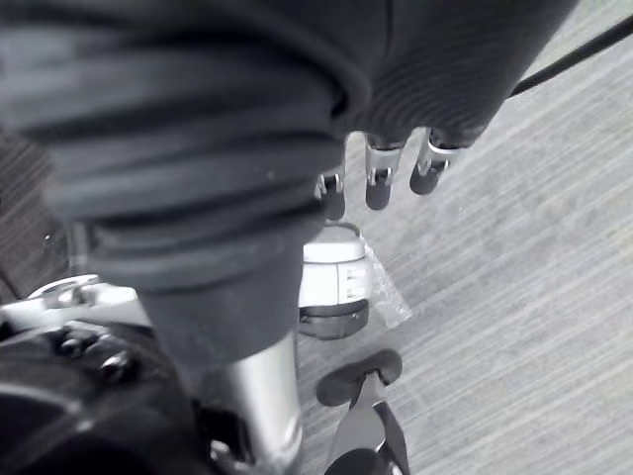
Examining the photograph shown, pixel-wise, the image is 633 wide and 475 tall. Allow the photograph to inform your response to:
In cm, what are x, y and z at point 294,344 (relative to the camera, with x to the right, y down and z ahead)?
(-0.3, 2.4, 7.3)

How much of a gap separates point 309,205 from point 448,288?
597 millimetres

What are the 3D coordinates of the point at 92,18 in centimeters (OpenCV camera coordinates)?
(-3.1, -3.3, 4.3)

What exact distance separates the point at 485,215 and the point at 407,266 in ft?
0.557

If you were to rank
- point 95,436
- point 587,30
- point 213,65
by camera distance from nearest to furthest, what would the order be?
point 213,65 → point 95,436 → point 587,30

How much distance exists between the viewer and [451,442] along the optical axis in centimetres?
61.9

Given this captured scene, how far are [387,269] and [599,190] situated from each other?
0.403 metres

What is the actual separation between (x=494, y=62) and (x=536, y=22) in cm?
1.1

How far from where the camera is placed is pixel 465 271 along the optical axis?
579 mm

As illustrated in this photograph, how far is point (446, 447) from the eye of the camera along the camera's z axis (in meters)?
0.622

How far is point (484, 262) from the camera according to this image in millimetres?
574

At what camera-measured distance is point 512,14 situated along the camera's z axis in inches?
2.52

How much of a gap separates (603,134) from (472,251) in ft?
0.993

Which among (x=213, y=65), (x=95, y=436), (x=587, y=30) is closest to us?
(x=213, y=65)

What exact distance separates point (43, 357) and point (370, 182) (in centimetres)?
18.3

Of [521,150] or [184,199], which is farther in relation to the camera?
[521,150]

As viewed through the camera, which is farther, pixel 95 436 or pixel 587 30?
pixel 587 30

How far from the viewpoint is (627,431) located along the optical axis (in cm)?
57.6

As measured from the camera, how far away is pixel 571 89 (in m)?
0.526

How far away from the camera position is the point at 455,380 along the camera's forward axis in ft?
1.985

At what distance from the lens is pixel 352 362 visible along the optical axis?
2.044 ft

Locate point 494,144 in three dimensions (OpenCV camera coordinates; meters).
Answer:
(0.340, -0.189, 0.551)

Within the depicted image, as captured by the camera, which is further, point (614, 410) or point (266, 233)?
point (614, 410)
